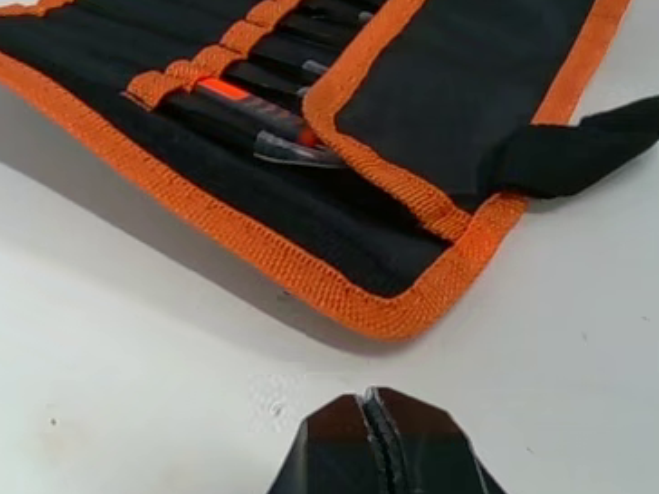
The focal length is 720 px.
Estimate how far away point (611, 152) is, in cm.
18.9
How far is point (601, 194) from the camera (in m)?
0.194
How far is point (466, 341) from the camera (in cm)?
16.4
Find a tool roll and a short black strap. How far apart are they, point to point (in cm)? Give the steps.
Tool roll: at (344, 91), depth ≈ 20.2 cm
Short black strap: at (545, 160), depth ≈ 18.6 cm
Difference across the image ≈ 5.7 cm
Depth difference = 20.2 - 18.6 = 1.6 cm
Distance = √(difference across the image² + depth difference²) = √(5.7² + 1.6²) = 5.9 cm
